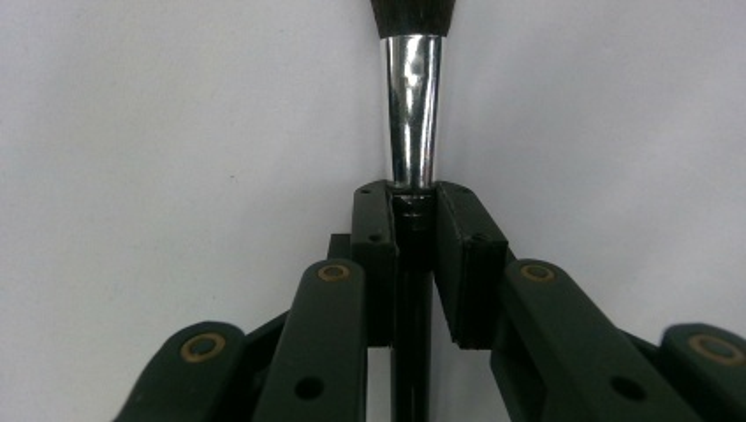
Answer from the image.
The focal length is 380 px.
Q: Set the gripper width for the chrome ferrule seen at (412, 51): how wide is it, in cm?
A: approximately 1.1 cm
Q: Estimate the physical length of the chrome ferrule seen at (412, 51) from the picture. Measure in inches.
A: approximately 1.3 in
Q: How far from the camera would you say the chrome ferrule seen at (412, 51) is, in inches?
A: approximately 3.1 in
